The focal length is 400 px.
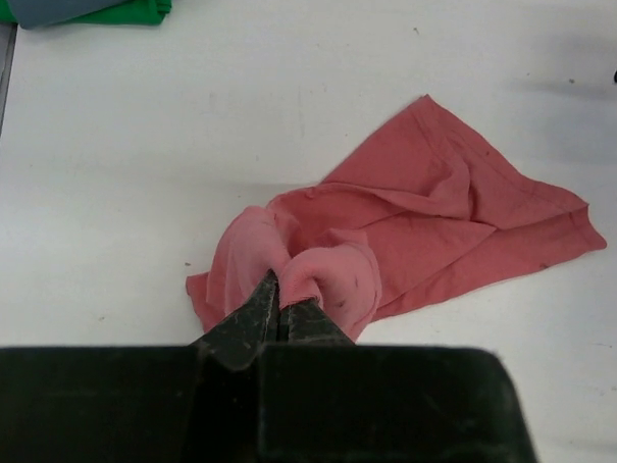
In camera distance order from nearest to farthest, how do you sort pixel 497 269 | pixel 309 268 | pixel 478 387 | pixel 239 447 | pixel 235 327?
pixel 478 387 < pixel 239 447 < pixel 235 327 < pixel 309 268 < pixel 497 269

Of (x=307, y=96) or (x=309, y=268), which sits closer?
(x=309, y=268)

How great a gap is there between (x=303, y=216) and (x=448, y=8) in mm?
330

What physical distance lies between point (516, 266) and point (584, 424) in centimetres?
20.1

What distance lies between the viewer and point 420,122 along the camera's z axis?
494 mm

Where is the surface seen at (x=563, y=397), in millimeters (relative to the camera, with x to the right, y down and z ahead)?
(300, 195, 469)

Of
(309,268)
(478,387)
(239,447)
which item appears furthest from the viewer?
(309,268)

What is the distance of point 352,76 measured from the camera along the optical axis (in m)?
0.50

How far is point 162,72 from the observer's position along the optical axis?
499mm

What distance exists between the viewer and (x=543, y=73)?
0.51 meters

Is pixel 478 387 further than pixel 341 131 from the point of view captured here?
No

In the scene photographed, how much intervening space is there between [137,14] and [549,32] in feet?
1.71

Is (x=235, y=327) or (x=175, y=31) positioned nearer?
(x=235, y=327)

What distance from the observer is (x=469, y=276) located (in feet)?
1.53

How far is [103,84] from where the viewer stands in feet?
1.63

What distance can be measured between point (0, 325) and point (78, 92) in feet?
0.98

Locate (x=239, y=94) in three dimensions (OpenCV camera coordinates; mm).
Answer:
(-87, -171, 498)

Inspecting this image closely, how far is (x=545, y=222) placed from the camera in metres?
0.48

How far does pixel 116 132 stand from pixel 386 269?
0.37 metres

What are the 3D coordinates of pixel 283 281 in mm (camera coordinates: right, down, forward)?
(-8, 16, 127)

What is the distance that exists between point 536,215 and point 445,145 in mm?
132

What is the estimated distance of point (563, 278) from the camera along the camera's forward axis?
482mm

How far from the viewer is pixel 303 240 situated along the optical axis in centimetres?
46.7
